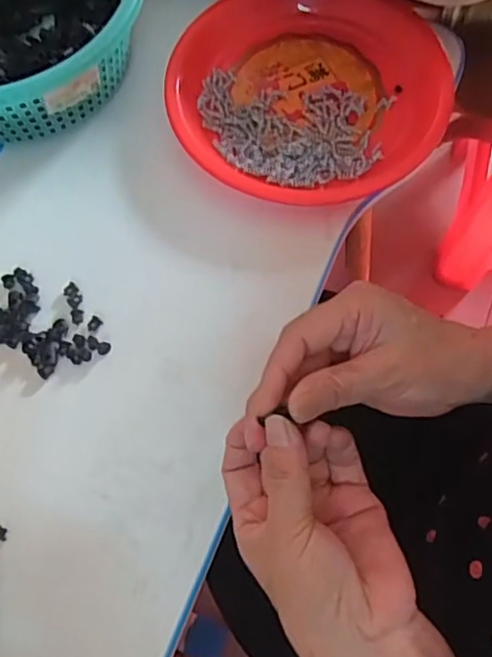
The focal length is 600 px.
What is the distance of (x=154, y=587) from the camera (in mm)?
391

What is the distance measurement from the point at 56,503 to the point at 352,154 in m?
0.344

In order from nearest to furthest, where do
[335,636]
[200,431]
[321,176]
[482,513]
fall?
[335,636], [482,513], [200,431], [321,176]

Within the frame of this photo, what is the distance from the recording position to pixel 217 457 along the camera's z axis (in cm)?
41.8

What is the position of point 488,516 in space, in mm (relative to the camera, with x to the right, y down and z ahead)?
(144, 111, 356)

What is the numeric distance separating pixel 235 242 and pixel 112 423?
16.5 cm

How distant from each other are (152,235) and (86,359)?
113 millimetres

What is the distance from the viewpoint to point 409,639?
0.883 feet

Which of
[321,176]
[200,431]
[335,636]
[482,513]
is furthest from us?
[321,176]

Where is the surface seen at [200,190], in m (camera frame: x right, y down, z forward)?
(-0.037, -0.115, 0.504)

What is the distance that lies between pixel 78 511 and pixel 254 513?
0.501 ft

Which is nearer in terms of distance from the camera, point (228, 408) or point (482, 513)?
point (482, 513)

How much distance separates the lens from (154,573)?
0.394 meters

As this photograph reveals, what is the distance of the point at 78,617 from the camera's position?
0.389 m

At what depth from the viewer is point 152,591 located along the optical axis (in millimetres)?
390

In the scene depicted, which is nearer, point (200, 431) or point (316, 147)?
point (200, 431)

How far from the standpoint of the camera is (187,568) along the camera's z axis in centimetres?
39.3

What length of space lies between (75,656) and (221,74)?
45.4 centimetres

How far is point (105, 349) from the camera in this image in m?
0.447

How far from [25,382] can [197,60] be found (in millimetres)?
302

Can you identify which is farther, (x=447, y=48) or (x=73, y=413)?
(x=447, y=48)

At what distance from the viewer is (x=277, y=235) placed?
461mm

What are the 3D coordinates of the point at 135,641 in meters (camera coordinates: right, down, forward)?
(-0.068, 0.195, 0.383)
